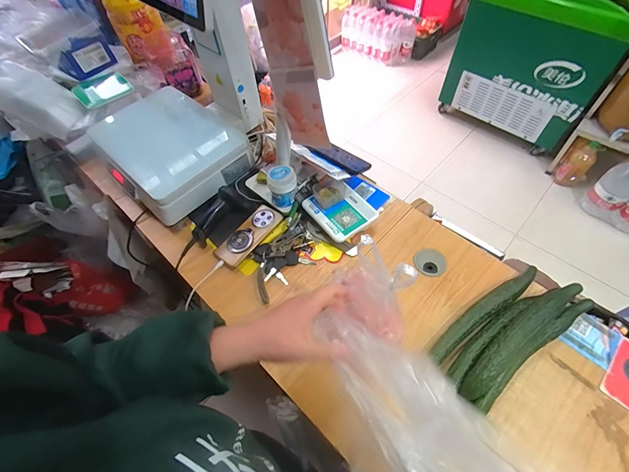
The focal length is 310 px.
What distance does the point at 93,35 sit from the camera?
0.897 metres

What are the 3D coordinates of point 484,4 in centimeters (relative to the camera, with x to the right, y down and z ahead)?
(95.1, -129.8, 176.4)

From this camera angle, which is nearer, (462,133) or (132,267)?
(132,267)

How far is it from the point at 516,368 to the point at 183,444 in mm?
500

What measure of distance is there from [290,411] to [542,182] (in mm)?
1996

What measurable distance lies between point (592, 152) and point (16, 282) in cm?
272.3

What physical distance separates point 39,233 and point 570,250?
2547 mm

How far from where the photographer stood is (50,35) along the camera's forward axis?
0.901 meters

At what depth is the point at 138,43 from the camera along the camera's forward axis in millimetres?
953

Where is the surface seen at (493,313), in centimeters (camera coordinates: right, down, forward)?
(31.8, 13.7, 55.7)

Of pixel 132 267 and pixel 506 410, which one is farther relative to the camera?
pixel 132 267

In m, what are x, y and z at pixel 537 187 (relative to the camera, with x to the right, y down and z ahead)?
(1.318, -0.288, 1.861)

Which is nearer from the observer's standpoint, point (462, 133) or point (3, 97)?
point (3, 97)

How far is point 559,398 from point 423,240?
34.4 centimetres

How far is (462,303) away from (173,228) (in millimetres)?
637

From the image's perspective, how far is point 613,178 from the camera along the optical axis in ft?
5.232

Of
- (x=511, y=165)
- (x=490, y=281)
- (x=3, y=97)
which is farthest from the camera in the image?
(x=511, y=165)

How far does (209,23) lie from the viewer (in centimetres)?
54.9

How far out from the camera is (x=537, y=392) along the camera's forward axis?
20.22 inches

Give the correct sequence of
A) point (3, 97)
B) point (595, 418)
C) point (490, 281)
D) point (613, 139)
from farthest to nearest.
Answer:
point (613, 139) → point (3, 97) → point (490, 281) → point (595, 418)

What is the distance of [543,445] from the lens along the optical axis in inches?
18.73

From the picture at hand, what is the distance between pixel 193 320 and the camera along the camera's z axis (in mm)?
373

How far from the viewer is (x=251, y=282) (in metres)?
0.643
